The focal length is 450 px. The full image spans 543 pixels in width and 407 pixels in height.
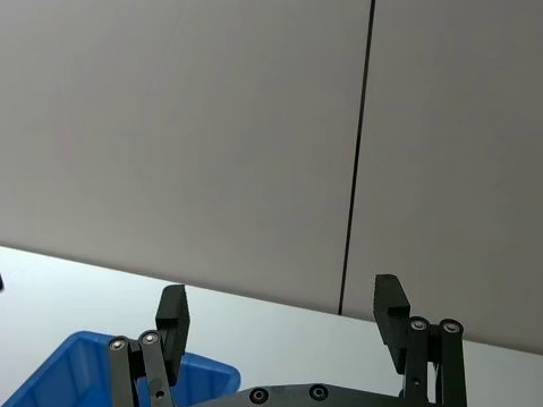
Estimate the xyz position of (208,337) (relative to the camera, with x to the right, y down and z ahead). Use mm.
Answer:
(-76, 160, 543)

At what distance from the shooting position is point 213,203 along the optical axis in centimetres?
57.1

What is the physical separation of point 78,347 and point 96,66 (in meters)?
0.322

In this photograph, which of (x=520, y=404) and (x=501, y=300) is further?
(x=501, y=300)

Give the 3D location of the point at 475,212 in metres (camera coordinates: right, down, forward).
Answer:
(0.220, 0.009, 0.482)

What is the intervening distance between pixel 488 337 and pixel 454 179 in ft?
0.695

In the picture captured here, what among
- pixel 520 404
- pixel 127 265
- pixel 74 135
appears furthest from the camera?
pixel 127 265

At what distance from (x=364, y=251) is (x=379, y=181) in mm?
92

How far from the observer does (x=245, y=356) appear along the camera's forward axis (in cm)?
51.8

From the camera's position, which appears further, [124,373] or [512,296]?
[512,296]

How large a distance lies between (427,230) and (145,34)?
0.391 m

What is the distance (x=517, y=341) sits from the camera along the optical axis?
1.763ft

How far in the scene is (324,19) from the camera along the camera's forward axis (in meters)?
0.443

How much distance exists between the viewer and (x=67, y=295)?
598 mm

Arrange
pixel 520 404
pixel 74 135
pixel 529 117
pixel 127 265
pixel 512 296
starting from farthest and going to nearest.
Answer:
pixel 127 265, pixel 74 135, pixel 512 296, pixel 520 404, pixel 529 117

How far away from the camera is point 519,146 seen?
440 mm

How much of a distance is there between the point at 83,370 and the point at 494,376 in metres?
0.438

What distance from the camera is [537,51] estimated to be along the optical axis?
400 mm

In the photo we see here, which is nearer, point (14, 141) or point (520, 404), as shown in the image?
point (520, 404)

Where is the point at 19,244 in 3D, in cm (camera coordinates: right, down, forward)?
(-39.1, 6.3, 68.9)

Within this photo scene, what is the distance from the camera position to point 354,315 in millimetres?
585

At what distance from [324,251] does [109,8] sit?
383 millimetres

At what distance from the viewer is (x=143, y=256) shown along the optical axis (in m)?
0.638
